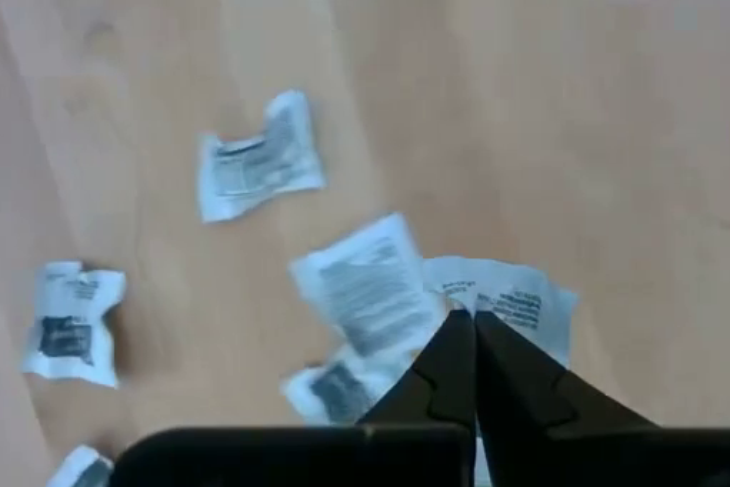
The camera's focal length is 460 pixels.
### How far should the jaws open to grab the small white packet at (357, 277)?
[1] 8.7 cm [2] 2.4 cm [3] 1.3 cm [4] 4.6 cm
[4]

### What is the true 3D distance from the white sachet at (332, 392) to the small white packet at (357, 277)?
[1] 15.4 cm [2] 8.9 cm [3] 5.1 cm
[3]

### Estimate depth: the small white packet at (357, 277).
[1] 19.2 cm [2] 9.0 cm
[1]

